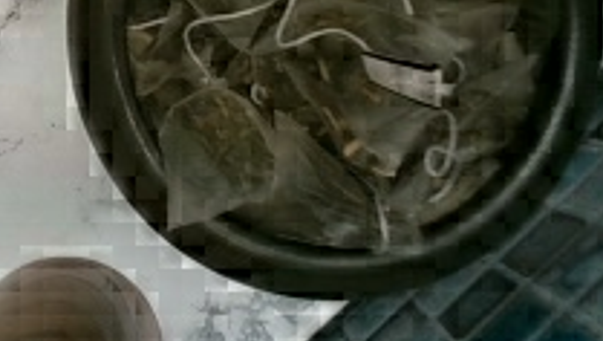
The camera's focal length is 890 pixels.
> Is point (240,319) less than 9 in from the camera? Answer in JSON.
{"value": false}
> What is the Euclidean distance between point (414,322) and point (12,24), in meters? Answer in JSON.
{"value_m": 0.213}
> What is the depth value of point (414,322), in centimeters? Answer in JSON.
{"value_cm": 37.7}
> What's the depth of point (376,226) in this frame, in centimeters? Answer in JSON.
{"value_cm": 25.5}
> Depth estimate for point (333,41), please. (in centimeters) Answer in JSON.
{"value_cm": 23.5}
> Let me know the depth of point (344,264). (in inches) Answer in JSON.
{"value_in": 10.2}
